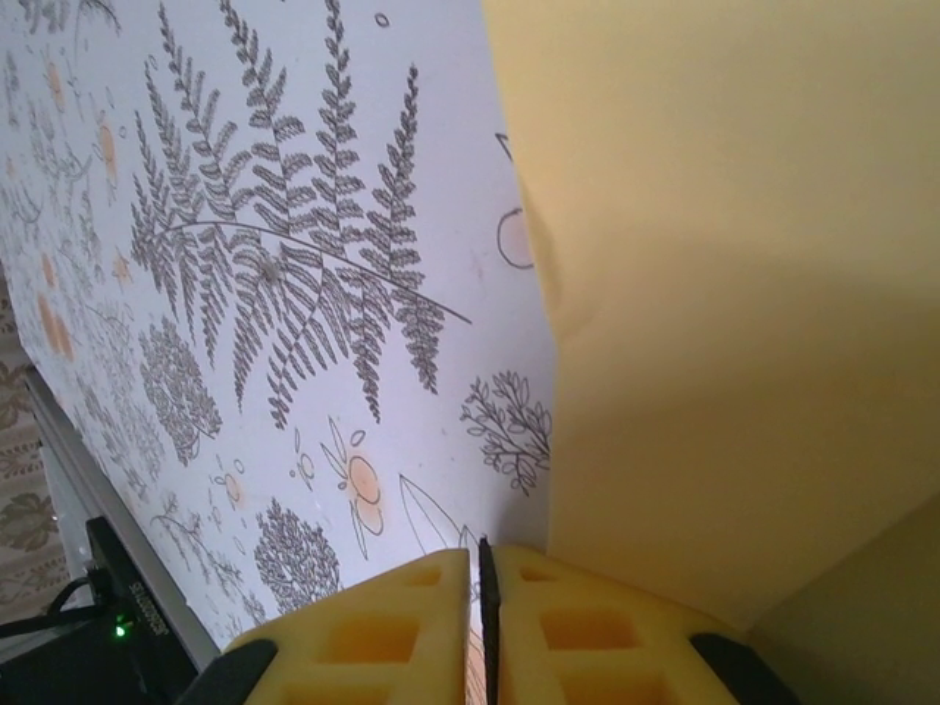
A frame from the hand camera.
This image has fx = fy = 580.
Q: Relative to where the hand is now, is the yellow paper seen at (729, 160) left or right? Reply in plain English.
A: With respect to the fingers, the yellow paper seen at (729, 160) is located on the right.
